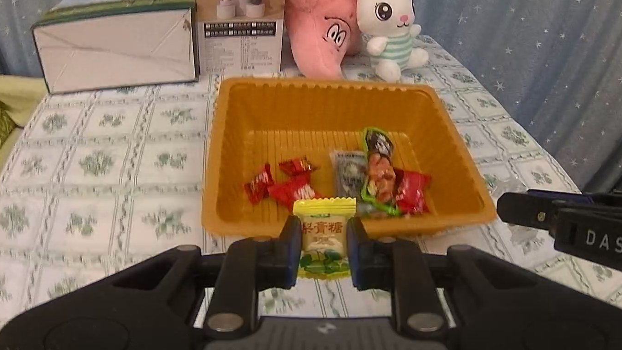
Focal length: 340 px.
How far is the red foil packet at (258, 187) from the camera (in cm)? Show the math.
Physical size ≈ 3.5 cm
Edges: (248, 198), (271, 174)
Apparent size = sqrt((271 - 248)^2 + (198 - 174)^2) = 33 px
Distance from the camera = focal length * physical size / apparent size = 340 * 3.5 / 33 = 36.1 cm
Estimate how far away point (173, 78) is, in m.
0.479
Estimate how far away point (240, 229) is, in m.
0.253
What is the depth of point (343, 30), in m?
0.534
